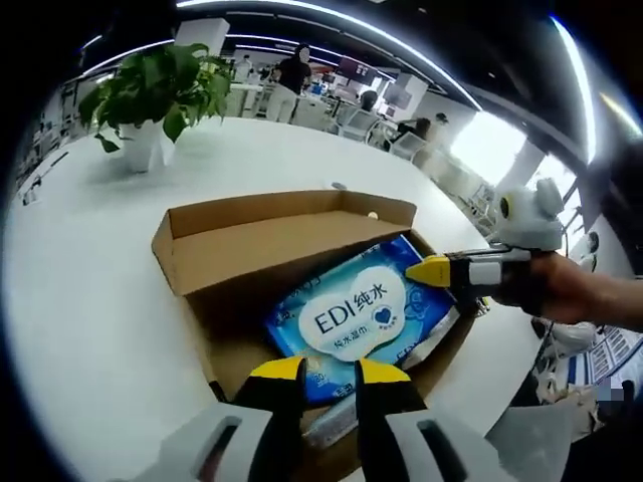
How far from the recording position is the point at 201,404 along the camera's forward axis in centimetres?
13.5

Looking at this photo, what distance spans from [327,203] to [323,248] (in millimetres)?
184

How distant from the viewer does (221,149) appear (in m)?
0.455

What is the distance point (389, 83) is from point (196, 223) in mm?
3693

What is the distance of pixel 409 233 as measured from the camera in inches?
11.26

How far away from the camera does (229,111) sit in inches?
81.50

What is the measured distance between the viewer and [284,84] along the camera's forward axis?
177.0 cm

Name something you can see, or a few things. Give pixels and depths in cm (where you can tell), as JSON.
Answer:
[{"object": "potted plant", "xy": [151, 94]}, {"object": "shoe box", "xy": [270, 236], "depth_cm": 22.9}, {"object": "white worktop", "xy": [90, 262]}]

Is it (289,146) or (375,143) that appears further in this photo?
(375,143)

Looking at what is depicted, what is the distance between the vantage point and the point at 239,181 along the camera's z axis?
37.9 cm

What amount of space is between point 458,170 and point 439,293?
452.9 centimetres

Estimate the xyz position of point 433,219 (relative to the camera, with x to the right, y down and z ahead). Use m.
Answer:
(0.320, -0.132, 0.597)

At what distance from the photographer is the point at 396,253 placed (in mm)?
216

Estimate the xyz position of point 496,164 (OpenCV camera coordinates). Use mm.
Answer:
(3481, -2052, 3067)

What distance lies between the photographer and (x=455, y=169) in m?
3.497

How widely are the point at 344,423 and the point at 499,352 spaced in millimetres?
392

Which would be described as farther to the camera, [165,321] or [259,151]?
[259,151]
